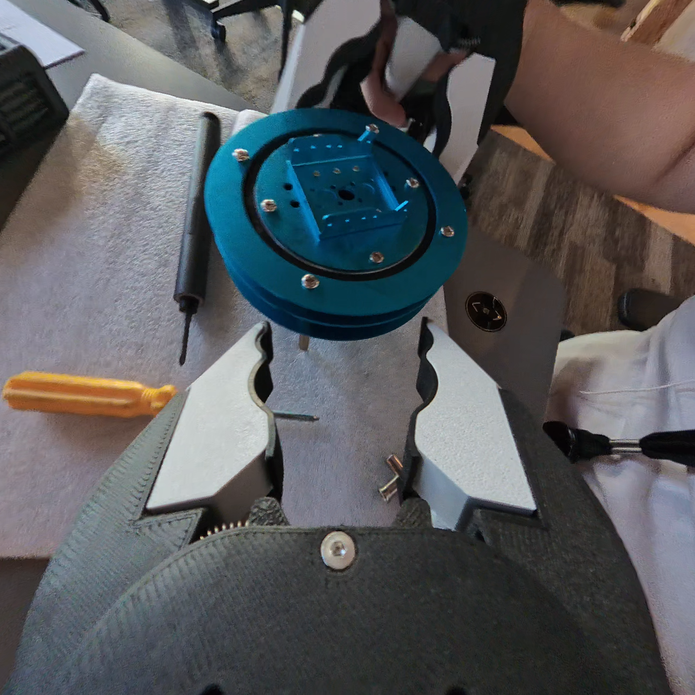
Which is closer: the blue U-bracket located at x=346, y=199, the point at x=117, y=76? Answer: The blue U-bracket located at x=346, y=199 is closer.
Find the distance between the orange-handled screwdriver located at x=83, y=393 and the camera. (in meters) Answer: Around 0.137 meters.
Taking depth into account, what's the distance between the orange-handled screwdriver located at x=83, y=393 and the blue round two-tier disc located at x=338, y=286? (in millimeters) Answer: Around 131 millimeters, point to point.
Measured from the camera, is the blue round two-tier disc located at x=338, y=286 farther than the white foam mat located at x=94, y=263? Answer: No
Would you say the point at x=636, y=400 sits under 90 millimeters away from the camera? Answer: No
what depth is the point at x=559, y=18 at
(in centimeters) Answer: The depth is 21.6 centimeters.
